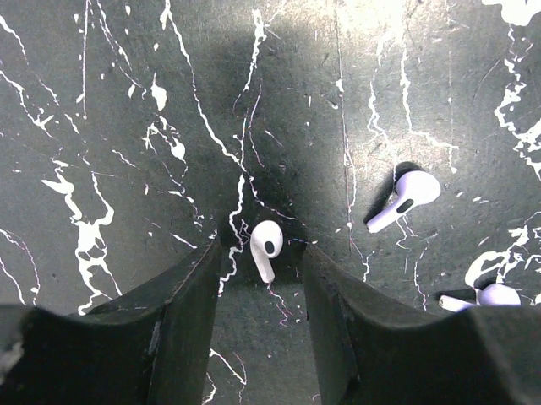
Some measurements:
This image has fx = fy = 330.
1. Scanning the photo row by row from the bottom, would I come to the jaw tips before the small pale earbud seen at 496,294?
No.
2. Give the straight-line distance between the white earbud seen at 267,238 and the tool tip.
About 0.5 cm.
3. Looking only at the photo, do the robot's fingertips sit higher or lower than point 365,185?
Lower.
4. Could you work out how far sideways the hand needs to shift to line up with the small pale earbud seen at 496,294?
10.8 cm to the right.
